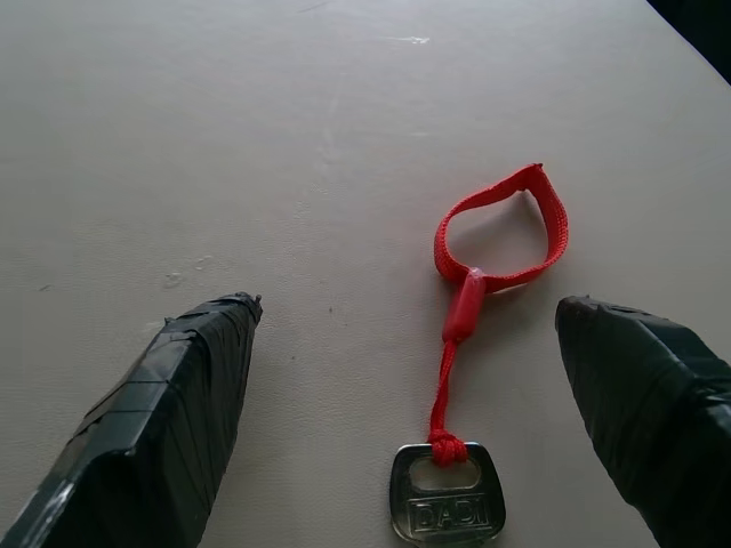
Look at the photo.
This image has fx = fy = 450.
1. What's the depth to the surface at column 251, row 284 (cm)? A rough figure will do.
Approximately 12 cm.
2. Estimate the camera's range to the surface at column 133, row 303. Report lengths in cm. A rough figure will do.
Roughly 11 cm from the viewpoint.
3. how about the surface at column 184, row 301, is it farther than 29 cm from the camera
no
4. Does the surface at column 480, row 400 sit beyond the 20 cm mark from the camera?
no
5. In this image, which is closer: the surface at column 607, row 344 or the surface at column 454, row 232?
The surface at column 607, row 344 sits closer.
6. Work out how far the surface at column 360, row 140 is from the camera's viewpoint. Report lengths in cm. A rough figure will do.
I'd estimate 15 cm.
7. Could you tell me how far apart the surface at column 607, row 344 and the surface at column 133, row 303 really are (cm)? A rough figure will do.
I'd say 11 cm.
